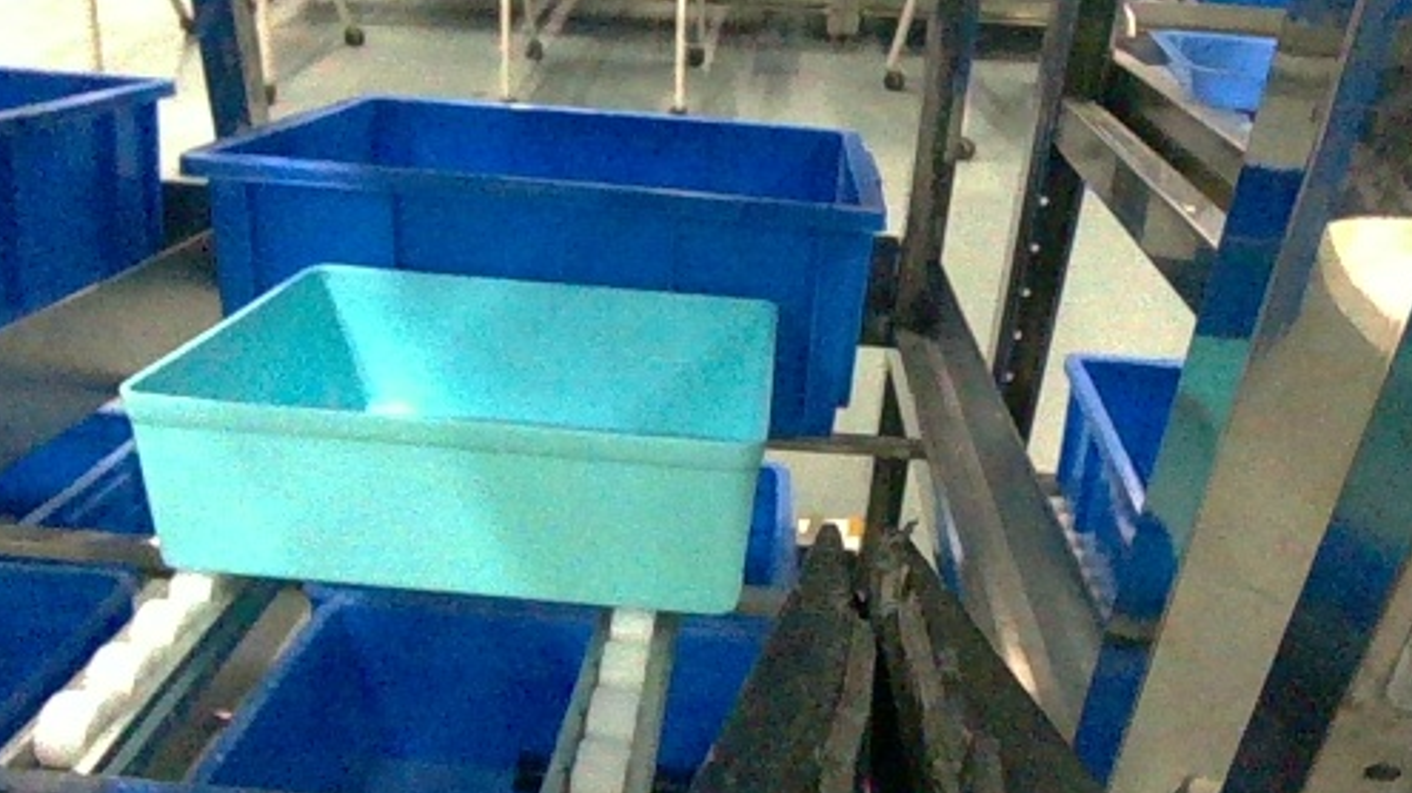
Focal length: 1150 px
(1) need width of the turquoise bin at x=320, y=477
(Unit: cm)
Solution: 31.8cm.
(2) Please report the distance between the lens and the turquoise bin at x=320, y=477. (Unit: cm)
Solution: 57.9cm.
